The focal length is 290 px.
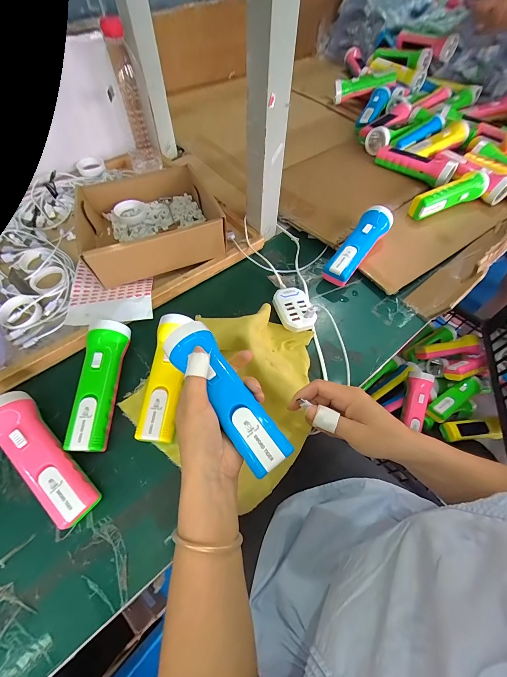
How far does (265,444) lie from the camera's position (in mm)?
249

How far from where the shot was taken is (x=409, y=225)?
1.852 ft

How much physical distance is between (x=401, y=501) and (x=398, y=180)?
649 mm

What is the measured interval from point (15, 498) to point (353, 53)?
4.690ft

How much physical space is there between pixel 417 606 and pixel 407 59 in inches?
49.65

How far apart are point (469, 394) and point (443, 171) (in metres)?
0.488

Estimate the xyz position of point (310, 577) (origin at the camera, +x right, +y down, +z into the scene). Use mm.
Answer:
(68, 288, 340)

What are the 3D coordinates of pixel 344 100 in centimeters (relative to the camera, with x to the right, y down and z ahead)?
(26.2, -68.1, 84.6)

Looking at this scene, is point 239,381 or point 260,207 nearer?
point 239,381

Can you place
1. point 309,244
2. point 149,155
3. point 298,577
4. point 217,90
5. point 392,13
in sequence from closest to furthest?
1. point 298,577
2. point 309,244
3. point 149,155
4. point 217,90
5. point 392,13

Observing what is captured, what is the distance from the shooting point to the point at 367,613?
0.213 m

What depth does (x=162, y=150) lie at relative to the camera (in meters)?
0.637

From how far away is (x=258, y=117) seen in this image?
384 mm

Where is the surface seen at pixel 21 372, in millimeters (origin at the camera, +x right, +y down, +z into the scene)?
(-303, 45, 368)

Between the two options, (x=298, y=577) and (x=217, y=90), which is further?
(x=217, y=90)

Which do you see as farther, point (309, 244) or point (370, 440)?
point (309, 244)

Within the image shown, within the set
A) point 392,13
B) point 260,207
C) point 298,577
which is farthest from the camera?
point 392,13

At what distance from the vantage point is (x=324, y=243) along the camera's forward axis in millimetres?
523

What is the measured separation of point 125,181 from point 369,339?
51.2cm

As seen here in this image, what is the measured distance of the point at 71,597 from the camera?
270 millimetres

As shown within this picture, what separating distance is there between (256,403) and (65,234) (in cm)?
48.1

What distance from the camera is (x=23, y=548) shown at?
0.287m

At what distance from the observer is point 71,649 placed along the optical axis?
253mm
